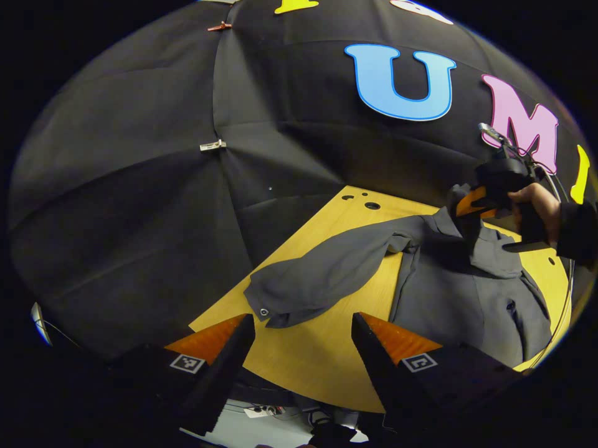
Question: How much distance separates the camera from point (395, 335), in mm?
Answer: 98 millimetres.

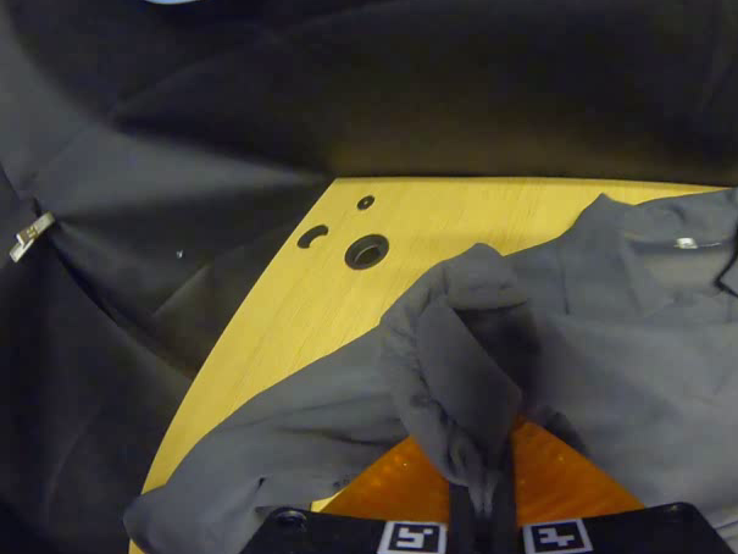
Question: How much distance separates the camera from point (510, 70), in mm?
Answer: 242 millimetres.

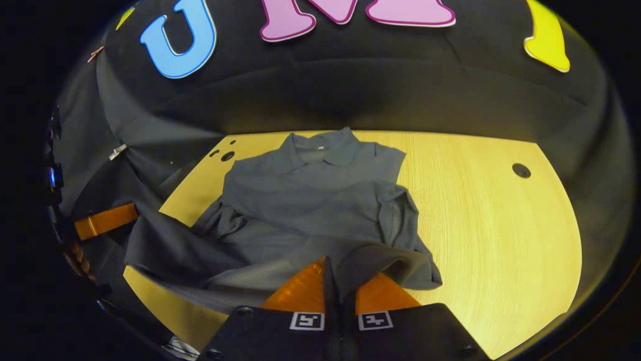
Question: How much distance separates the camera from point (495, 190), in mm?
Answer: 284 millimetres.

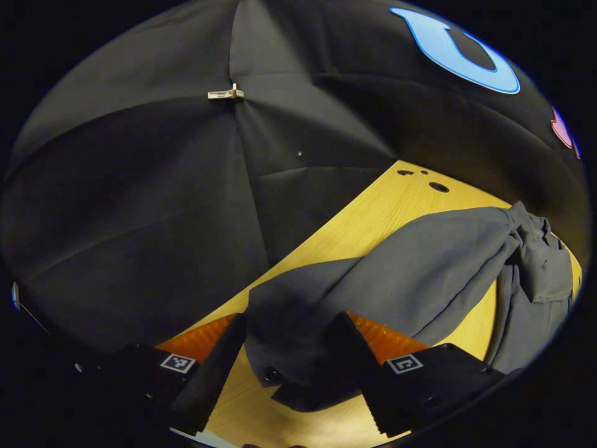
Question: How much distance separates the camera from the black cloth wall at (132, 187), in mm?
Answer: 337 millimetres.

